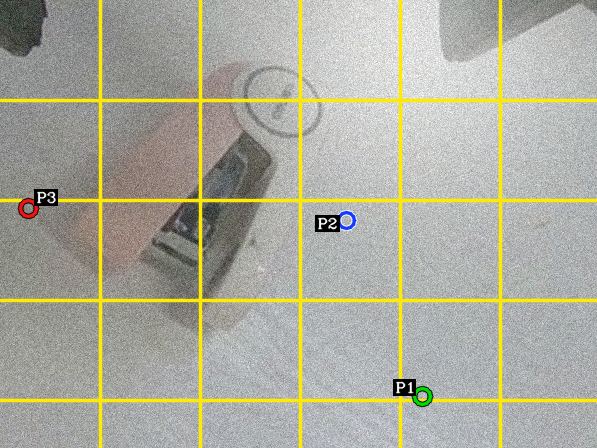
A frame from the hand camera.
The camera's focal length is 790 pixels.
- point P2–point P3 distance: 85 mm.
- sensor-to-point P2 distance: 218 mm.
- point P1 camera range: 206 mm.
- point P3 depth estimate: 180 mm.
